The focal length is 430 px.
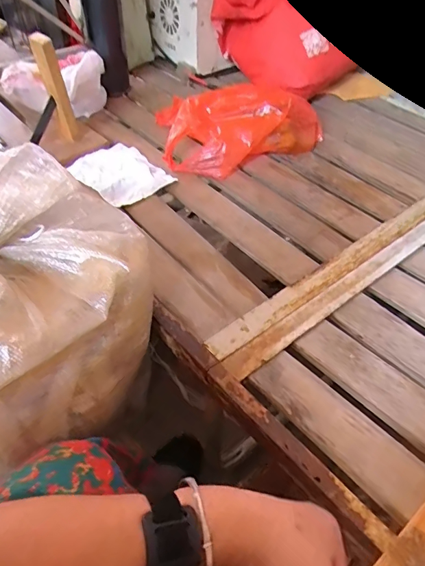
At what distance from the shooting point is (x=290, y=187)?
73.3cm

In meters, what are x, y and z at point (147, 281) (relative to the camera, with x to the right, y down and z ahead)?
(-0.069, -0.001, 0.462)

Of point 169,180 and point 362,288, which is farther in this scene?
point 169,180

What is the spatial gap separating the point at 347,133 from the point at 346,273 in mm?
385

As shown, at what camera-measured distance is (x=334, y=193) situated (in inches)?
28.49

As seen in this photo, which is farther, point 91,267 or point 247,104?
point 247,104

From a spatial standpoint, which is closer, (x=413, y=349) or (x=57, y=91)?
(x=413, y=349)

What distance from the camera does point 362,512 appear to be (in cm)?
38.0

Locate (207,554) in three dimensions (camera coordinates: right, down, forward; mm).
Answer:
(-3, 172, 271)

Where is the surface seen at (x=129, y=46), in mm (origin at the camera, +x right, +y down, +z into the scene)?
(-189, -535, 994)

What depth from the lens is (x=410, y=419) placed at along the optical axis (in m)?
0.439

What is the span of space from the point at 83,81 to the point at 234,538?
846 mm

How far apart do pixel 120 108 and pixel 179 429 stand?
662mm

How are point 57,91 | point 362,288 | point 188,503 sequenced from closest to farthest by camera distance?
point 188,503, point 362,288, point 57,91

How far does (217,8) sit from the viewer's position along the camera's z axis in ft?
2.974

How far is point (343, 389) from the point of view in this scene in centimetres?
46.9

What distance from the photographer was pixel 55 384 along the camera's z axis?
0.409 m

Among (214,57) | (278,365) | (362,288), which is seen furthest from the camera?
(214,57)

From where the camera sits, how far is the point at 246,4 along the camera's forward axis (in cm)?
92.5

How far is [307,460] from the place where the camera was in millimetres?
414

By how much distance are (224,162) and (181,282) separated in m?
0.270

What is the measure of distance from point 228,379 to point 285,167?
448mm

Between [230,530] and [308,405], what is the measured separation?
199 millimetres
